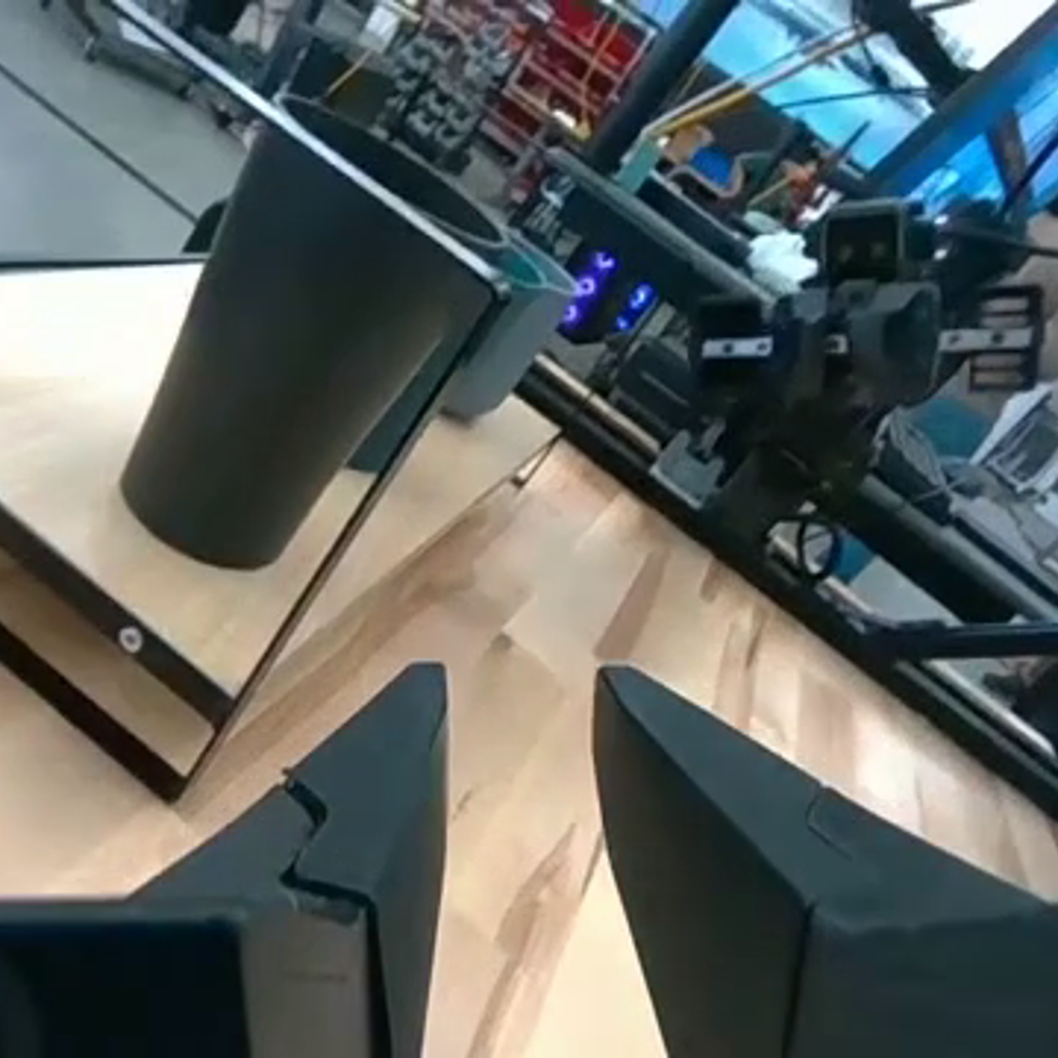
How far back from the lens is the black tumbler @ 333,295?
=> 10.2 inches
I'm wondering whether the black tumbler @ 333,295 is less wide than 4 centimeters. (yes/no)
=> No
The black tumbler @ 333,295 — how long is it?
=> 5.9 inches
